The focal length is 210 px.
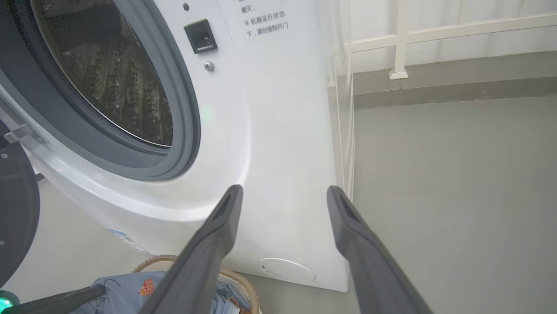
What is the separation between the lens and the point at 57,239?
2.642 ft

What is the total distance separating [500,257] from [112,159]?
0.735 meters

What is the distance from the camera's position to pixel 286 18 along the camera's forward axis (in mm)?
132

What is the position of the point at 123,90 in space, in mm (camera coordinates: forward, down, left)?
(536, -213, 390)

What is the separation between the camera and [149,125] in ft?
1.818

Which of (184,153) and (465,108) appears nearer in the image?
(184,153)

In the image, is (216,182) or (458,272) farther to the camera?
(458,272)

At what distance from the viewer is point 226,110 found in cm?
21.5

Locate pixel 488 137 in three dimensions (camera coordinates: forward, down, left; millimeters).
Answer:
(639, -114, -656)

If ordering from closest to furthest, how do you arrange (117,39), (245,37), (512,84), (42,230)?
(245,37)
(117,39)
(512,84)
(42,230)

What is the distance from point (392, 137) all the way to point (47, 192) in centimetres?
174.3

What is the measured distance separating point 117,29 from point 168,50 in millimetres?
513

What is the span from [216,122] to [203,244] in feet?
0.590

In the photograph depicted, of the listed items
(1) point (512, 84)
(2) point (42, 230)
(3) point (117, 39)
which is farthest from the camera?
(2) point (42, 230)

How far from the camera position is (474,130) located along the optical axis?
67.9 centimetres

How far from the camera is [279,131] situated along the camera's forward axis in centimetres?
19.2

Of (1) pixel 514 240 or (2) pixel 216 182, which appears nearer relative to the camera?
(2) pixel 216 182

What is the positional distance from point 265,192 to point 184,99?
0.132m

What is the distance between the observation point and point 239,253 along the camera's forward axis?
40.2 cm

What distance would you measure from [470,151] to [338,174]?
2.137ft

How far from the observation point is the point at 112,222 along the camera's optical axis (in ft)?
1.616

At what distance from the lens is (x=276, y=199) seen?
259 mm

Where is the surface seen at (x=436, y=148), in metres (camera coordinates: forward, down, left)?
(0.663, -0.080, -0.501)
